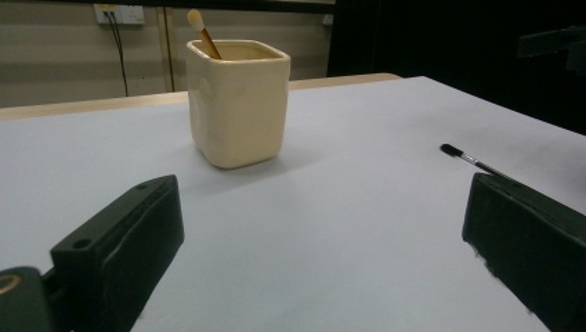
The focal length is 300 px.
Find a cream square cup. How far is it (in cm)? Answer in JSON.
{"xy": [237, 85], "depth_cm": 25.5}
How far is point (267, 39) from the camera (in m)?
1.66
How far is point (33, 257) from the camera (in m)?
0.20
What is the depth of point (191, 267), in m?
0.21
